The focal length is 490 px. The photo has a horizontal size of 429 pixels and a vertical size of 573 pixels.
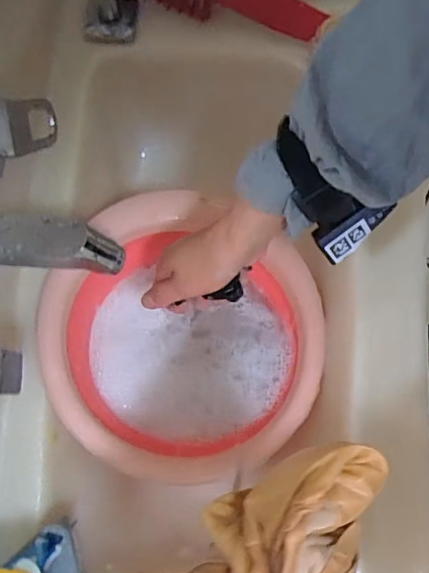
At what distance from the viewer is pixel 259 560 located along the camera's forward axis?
234 mm

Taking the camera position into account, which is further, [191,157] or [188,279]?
[191,157]

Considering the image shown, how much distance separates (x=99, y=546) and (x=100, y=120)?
0.455m

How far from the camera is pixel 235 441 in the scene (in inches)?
19.64

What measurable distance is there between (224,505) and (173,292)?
0.701 feet

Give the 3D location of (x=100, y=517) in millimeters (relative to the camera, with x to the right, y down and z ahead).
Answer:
(-110, 222, 460)

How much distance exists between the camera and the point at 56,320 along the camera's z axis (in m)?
0.477

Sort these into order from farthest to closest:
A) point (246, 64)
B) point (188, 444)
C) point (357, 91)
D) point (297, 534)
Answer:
point (246, 64), point (188, 444), point (357, 91), point (297, 534)

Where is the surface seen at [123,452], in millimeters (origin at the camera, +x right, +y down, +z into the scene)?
(-85, 156, 456)

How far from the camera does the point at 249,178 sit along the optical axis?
377 millimetres

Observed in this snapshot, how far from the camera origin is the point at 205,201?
0.547 m

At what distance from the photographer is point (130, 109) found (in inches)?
23.84

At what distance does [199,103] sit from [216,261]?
0.274m

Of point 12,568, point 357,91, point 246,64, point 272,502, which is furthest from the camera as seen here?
point 246,64

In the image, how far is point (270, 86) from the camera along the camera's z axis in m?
0.582

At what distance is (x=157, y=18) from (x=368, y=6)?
0.350 m

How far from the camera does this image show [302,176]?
0.353 metres

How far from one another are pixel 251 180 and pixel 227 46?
27.3 cm

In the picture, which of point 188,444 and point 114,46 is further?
point 114,46

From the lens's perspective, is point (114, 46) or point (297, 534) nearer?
point (297, 534)

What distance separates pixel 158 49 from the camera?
1.932 feet

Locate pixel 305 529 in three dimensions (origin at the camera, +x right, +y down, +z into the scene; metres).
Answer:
(0.041, 0.109, 0.207)

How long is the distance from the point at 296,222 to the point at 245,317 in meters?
0.204
